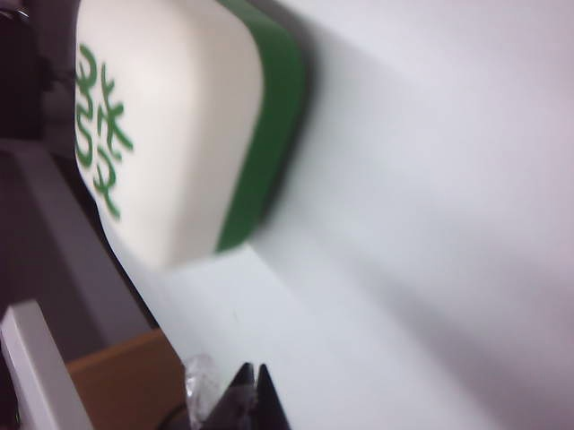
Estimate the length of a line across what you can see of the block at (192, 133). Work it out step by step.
Actual span ≈ 8.8 cm
Endpoints: (75, 133), (295, 133)
Span in pixels = 295 - 75 = 220 px
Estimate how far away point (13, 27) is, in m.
1.60
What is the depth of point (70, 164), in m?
2.31
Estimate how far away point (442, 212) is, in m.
0.12
